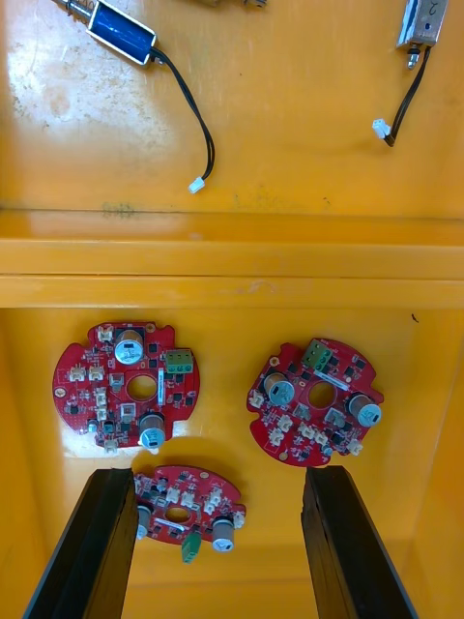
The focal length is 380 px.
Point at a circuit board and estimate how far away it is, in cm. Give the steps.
Position in the image: (292, 420)
Endpoints: (280, 460), (350, 347)
Size in the image = √((350 − 280)² + (460 − 347)²) = 133 px
Real size ≈ 9.1 cm
Depth = focal length × real size ÷ size in the image = 380 × 9.1 ÷ 133 = 26.0 cm
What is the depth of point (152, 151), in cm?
20.7
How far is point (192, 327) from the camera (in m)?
0.240
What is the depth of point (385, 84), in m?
0.201
